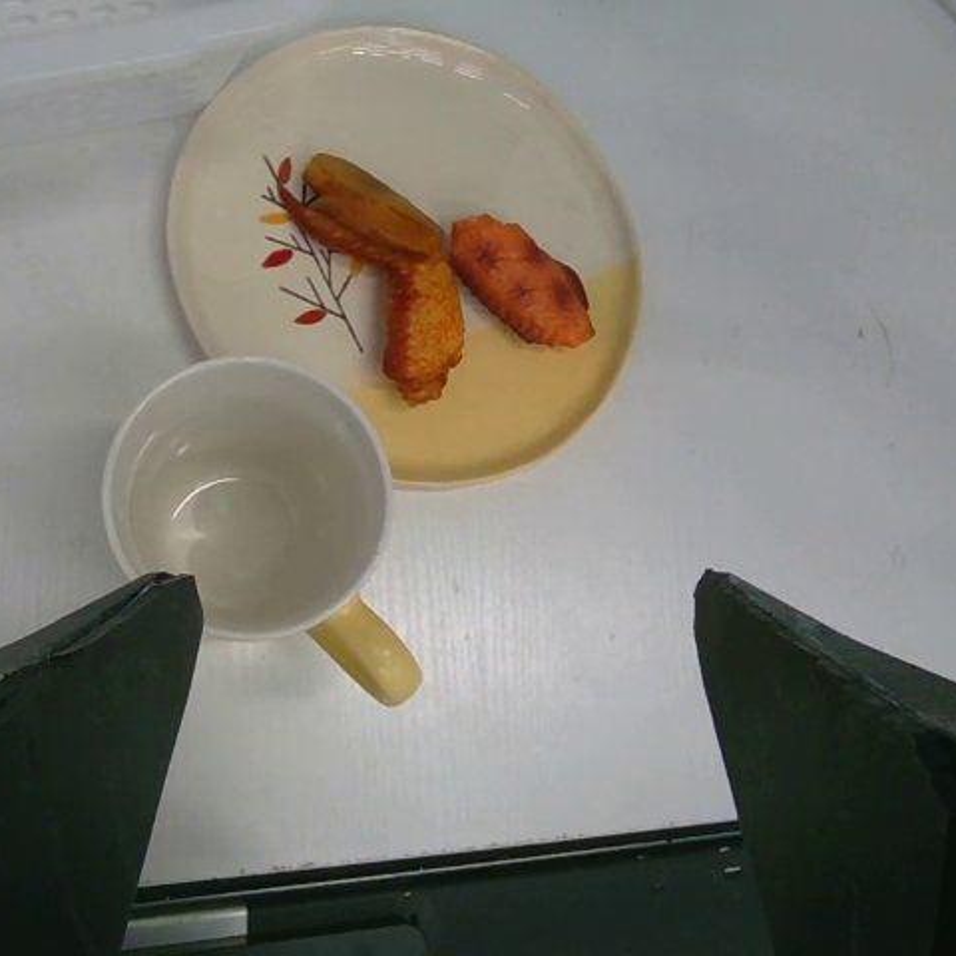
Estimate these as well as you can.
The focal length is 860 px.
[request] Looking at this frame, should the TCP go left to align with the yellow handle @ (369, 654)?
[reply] yep
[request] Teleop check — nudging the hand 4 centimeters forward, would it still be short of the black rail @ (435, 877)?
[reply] nope
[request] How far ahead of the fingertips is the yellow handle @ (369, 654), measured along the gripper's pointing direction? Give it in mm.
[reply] ~45 millimeters
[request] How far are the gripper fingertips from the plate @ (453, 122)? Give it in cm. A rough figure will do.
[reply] ~31 centimeters
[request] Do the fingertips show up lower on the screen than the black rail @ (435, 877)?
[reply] nope
